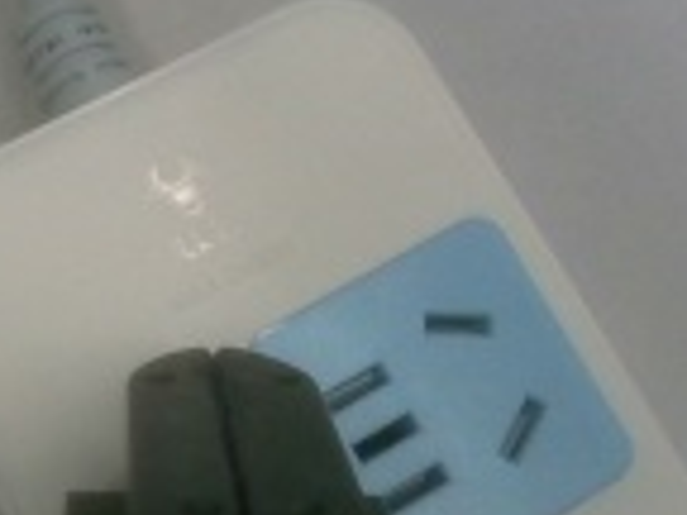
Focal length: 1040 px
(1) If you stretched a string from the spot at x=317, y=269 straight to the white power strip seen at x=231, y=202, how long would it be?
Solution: about 1.2 cm
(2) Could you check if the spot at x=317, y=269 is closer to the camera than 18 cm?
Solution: yes
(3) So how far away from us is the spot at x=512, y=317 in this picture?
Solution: about 12.3 cm
